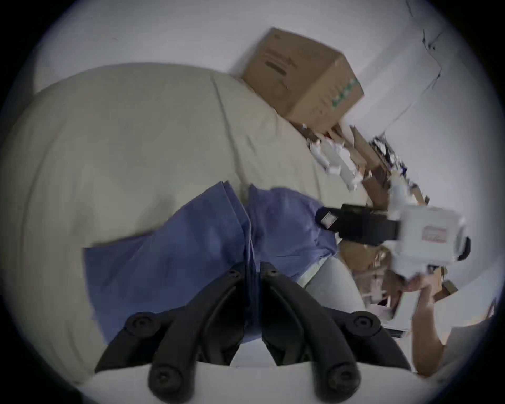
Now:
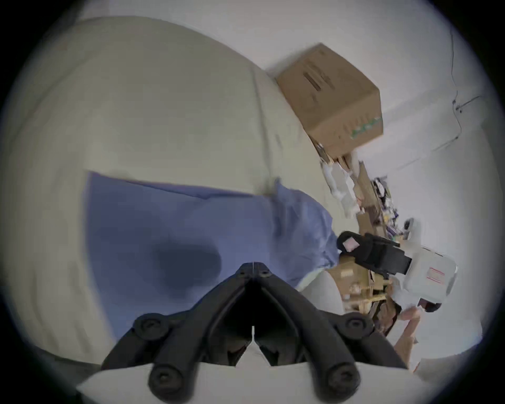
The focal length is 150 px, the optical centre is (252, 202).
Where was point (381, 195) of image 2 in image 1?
[383, 153]
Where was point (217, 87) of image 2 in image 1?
[171, 113]
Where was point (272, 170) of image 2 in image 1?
[245, 178]
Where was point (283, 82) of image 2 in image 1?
[250, 77]
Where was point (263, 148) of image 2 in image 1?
[232, 157]
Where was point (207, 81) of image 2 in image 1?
[160, 112]
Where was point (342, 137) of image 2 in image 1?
[323, 111]
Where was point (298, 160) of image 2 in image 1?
[278, 153]
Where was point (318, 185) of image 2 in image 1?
[308, 170]
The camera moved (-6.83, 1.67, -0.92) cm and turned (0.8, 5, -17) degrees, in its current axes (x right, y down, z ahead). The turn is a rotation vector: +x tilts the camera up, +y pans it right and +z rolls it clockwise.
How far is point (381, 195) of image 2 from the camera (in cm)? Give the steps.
Match in image 1: (383, 153)
Lens distortion: too large to triangulate
Depth by eye ≈ 178.3 cm
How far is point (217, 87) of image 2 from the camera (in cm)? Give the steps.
Match in image 1: (171, 113)
Lens distortion: too large to triangulate
Depth by eye ≈ 30.3 cm
